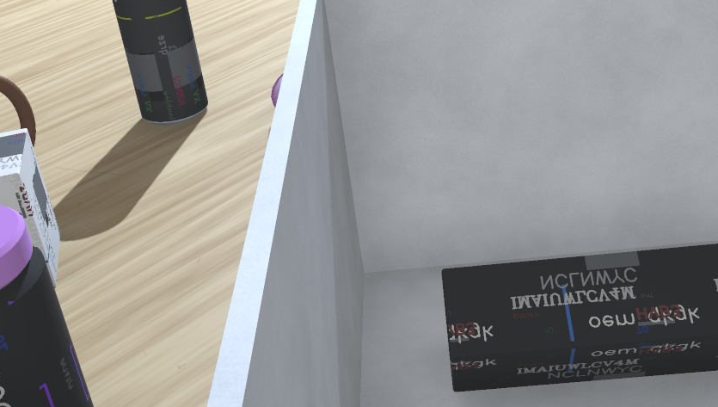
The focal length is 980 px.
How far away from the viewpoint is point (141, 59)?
0.732 meters

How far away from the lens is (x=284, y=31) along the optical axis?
3.014 ft

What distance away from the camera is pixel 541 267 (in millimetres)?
431

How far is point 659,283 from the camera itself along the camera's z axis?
42.1cm

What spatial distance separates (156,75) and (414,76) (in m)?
0.310

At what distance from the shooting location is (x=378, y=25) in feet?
1.549

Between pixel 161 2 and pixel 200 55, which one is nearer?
pixel 161 2

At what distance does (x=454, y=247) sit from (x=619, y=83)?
0.123 m

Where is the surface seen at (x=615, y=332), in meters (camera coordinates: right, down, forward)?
(0.107, 0.054, 0.411)

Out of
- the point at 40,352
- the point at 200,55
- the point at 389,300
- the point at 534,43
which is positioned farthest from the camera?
the point at 200,55

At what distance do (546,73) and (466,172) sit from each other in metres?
0.066

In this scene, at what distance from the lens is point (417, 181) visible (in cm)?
51.3

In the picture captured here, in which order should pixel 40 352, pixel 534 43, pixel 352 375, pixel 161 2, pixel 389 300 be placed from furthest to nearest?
pixel 161 2, pixel 389 300, pixel 534 43, pixel 352 375, pixel 40 352

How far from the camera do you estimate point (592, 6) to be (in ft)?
1.526

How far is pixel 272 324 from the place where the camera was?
9.62 inches

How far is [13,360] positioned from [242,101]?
1.405 feet

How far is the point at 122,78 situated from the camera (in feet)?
2.830

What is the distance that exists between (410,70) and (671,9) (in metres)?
0.127

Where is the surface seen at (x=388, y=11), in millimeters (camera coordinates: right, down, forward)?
(14, -91, 469)

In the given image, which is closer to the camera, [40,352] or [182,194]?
[40,352]

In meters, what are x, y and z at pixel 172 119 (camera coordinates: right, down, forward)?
(-0.143, -0.064, 0.754)

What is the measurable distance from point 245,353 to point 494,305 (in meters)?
0.224

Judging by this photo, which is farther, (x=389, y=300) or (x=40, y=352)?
(x=389, y=300)
